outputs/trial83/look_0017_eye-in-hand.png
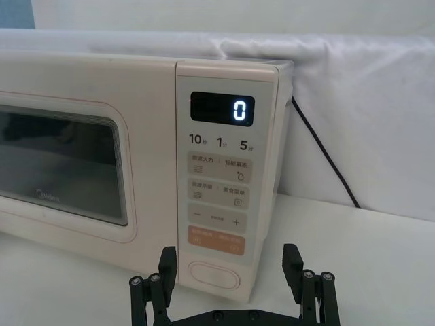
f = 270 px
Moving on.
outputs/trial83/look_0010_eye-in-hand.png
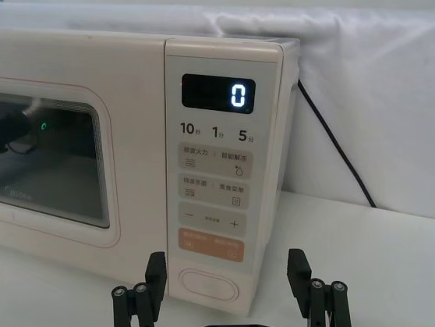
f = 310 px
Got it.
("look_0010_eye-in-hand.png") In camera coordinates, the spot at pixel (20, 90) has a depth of 10.4 inches.
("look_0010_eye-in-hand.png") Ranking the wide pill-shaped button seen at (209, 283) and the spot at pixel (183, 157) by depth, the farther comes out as the wide pill-shaped button seen at (209, 283).
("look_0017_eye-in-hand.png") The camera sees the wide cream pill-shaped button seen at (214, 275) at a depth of 11.2 inches.
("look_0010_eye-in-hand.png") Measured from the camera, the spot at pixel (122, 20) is 20.9 inches away.
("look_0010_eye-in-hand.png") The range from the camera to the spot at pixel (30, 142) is 11.5 inches.
